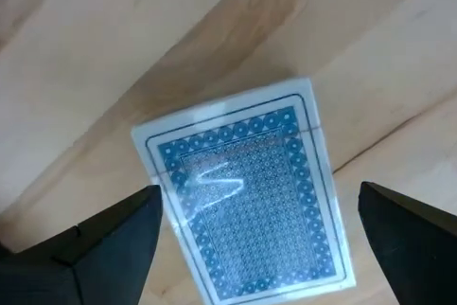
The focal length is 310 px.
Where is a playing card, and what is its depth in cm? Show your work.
Location: (244, 205)
Edge pixels: (171, 224), (332, 180)
Span in pixels = √((332 − 171)² + (224 − 180)²) = 167 px
Physical span ≈ 6.6 cm
Depth = focal length × physical span ÷ span in pixels = 310 × 6.6 ÷ 167 = 12.3 cm
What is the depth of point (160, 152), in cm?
11.6
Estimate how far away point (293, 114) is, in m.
0.109
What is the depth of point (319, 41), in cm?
11.9
